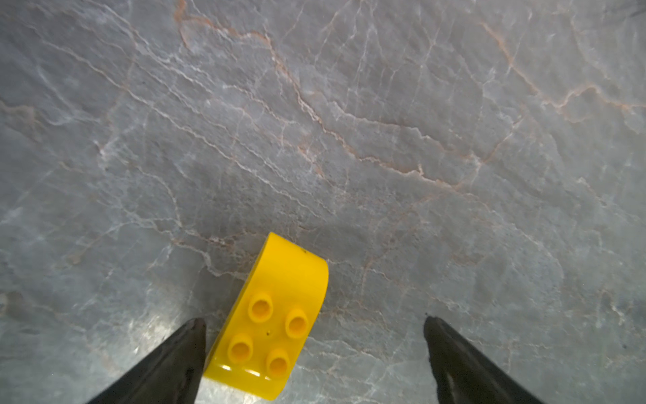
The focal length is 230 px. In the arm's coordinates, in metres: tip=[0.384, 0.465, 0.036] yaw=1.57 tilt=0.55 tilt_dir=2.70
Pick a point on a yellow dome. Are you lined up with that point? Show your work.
Yellow dome: at (276, 314)
Spot straight below the gripper: (317, 330)
Offset right in the image ~ -0.017 m
Offset up in the image ~ 0.007 m
Image right, in the arm's axes = (cos(yaw), sin(yaw)) = (cos(1.57), sin(1.57)) = (0.001, 1.000)
Image up, in the arm's axes = (-sin(yaw), cos(yaw)) = (-1.000, 0.001)
Move = offset right * image right + offset up * image up = -0.017 * (0.001, 1.000) + 0.007 * (-1.000, 0.001) = (-0.007, -0.017) m
Goal = tip + move = (0.384, 0.465) + (-0.007, -0.017) = (0.377, 0.448) m
Length of the move = sqrt((-0.007)**2 + (-0.017)**2) = 0.018 m
Lined up (within 0.02 m)? 0.018 < 0.02, so yes
